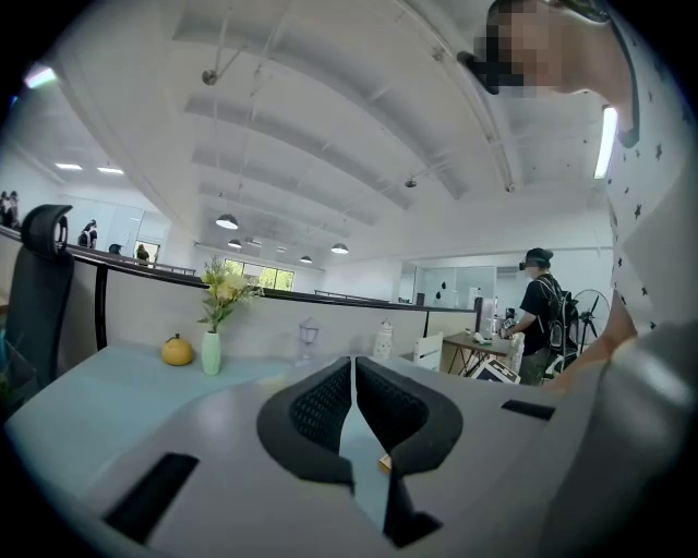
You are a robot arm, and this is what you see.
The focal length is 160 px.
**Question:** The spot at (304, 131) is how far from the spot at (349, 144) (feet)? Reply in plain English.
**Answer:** They're about 2.8 feet apart.

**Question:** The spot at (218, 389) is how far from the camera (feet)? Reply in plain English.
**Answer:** I'd estimate 1.0 feet.

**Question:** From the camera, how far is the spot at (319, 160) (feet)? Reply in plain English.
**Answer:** 9.7 feet.

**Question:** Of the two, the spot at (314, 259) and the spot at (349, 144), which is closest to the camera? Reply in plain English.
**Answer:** Closer: the spot at (349, 144)

